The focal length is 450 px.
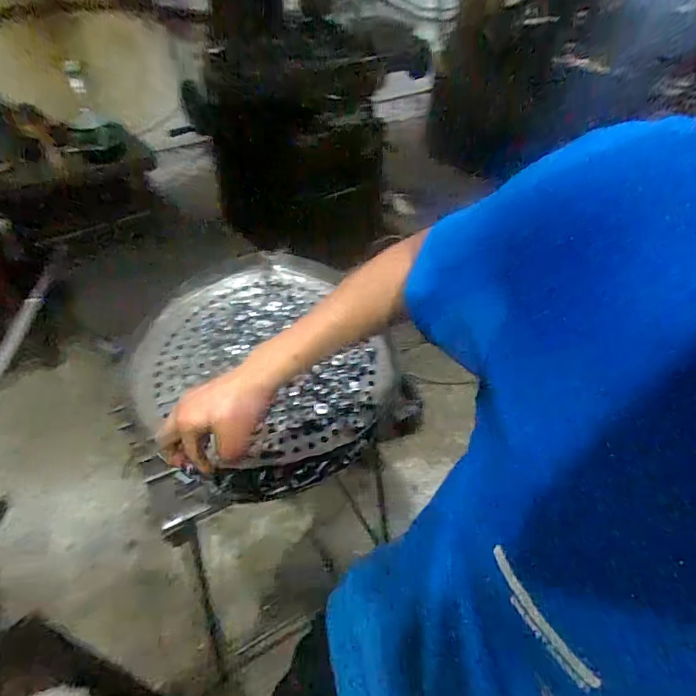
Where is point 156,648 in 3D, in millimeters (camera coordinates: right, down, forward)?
(-483, 755, 1144)

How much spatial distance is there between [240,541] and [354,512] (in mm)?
330

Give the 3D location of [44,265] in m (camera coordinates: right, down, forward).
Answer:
(-0.865, -0.235, 1.248)

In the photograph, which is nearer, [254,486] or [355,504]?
[254,486]

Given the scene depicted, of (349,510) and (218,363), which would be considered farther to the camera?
(349,510)

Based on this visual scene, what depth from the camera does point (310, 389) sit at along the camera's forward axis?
2.056 feet

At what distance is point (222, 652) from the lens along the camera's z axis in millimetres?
1056

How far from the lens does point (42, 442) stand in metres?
1.347

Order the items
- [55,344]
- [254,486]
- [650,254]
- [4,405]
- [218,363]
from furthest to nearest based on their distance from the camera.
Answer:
[55,344] > [4,405] > [218,363] > [254,486] > [650,254]

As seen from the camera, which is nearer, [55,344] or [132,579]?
[132,579]

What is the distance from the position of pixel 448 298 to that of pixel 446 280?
0.045 feet

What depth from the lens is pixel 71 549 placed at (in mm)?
1226

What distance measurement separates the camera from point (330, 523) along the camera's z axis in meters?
1.316

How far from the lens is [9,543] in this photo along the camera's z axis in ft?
3.844

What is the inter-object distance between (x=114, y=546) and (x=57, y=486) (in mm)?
249

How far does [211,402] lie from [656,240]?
14.44 inches

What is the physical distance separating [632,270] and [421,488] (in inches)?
48.21

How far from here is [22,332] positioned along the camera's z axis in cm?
140.5

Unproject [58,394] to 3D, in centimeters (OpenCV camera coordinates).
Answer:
(-96.2, 15.5, 146.8)

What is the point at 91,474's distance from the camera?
134.9cm

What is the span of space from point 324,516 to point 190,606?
1.384 ft

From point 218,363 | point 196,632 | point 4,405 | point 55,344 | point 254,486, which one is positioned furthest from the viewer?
point 55,344

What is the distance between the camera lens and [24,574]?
1166 millimetres
